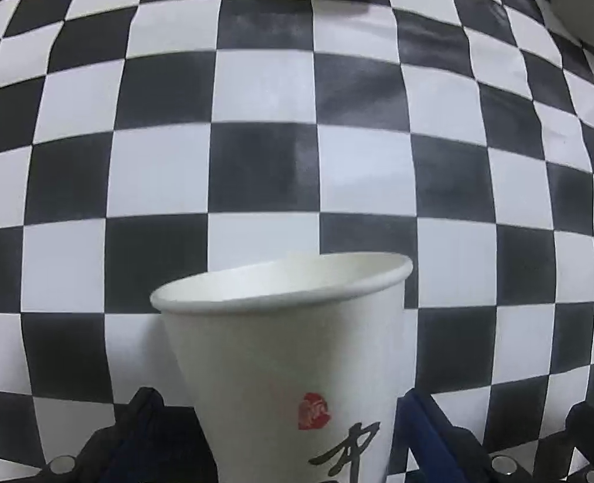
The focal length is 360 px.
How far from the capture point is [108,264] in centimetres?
14.4

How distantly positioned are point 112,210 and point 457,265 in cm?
16.4

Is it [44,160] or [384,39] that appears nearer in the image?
[44,160]

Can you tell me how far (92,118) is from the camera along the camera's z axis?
0.150 m

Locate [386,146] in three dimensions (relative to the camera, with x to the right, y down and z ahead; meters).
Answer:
(0.043, -0.047, 0.168)

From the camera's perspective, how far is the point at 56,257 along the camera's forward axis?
141 mm

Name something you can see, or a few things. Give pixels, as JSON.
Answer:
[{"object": "checkered tablecloth", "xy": [254, 128]}, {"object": "white paper cup", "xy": [295, 394]}]

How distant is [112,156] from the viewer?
0.491ft

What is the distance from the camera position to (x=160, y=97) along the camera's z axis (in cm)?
15.5

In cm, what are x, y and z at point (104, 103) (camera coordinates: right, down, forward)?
(-9.3, -7.1, 15.1)

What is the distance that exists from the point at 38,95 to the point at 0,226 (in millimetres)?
73

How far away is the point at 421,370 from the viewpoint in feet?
0.518

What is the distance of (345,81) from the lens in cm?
16.9

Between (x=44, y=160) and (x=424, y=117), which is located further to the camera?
(x=424, y=117)

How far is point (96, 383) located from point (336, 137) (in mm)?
160

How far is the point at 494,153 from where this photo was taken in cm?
17.7

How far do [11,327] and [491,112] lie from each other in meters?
0.283
